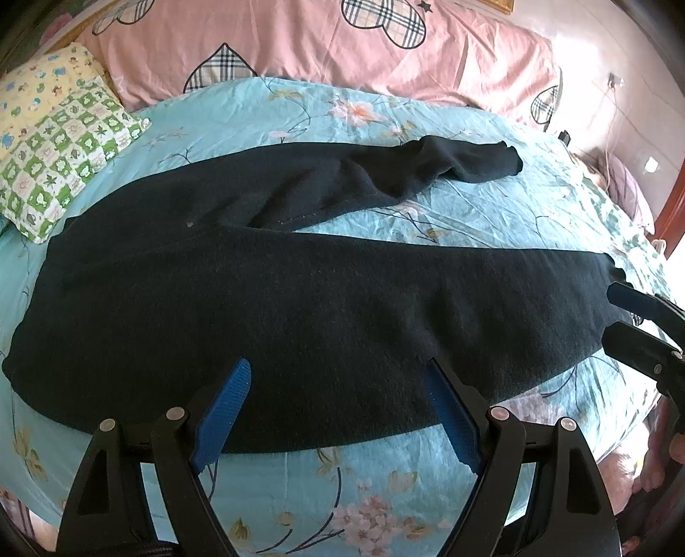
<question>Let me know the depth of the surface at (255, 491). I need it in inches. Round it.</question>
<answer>It's roughly 4 inches from the lens.</answer>
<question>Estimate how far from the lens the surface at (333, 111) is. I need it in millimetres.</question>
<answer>The surface at (333, 111) sits about 421 millimetres away.</answer>
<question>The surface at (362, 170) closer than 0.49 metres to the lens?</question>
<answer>Yes</answer>
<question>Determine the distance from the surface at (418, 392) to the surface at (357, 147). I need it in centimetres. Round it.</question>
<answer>32 centimetres</answer>
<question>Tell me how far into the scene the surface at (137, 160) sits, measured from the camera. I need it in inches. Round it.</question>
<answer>Around 12 inches.</answer>
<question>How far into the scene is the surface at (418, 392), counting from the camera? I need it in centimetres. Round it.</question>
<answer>Roughly 14 centimetres.</answer>
